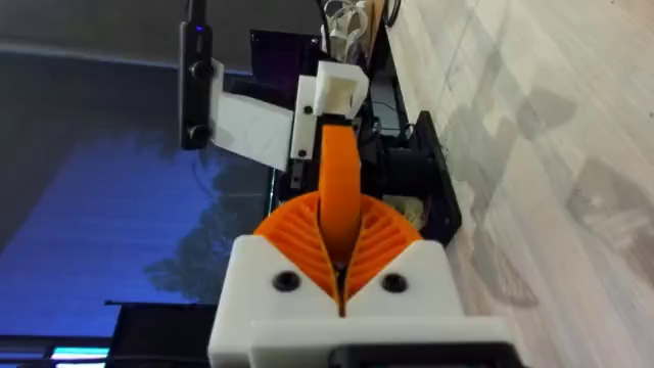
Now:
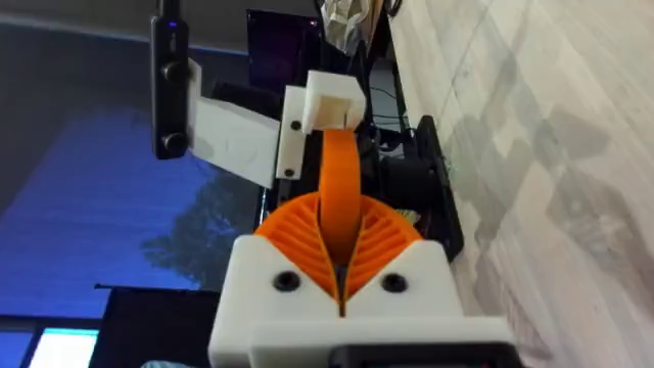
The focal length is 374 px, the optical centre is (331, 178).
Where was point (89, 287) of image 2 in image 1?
[97, 305]
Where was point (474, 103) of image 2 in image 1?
[466, 94]
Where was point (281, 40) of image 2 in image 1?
[283, 58]
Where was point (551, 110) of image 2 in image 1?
[530, 88]
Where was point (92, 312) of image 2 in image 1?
[101, 330]
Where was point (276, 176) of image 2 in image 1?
[290, 157]
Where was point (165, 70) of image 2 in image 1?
[192, 68]
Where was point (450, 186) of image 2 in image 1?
[447, 170]
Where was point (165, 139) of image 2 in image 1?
[190, 131]
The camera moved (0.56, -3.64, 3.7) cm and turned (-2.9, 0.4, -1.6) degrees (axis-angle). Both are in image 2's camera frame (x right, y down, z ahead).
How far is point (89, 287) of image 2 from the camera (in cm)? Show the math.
Match in image 1: (97, 305)
Lens distortion: small
Without the rotation = (97, 305) rotated by (2.9, -0.4, 1.6) degrees = (94, 278)
Disparity in y = 278 − 287 = -9 px, too small to triangulate
Depth ≈ 203.5 cm
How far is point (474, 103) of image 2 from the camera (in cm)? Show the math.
Match in image 1: (466, 94)
Lens distortion: small
Without the rotation = (466, 94) rotated by (2.9, -0.4, 1.6) degrees = (467, 78)
Disparity in y = 78 − 103 = -25 px
Pixels from centre = 78 − 178 = -100 px
Depth = (focal length × move down − pixels from centre × move ahead) / disparity = (374 × (-3.64) − (-100) × 3.7) / (-25) = (-1361.36 − (-370)) / (-25) = -991.36 / (-25) = 39.7 cm
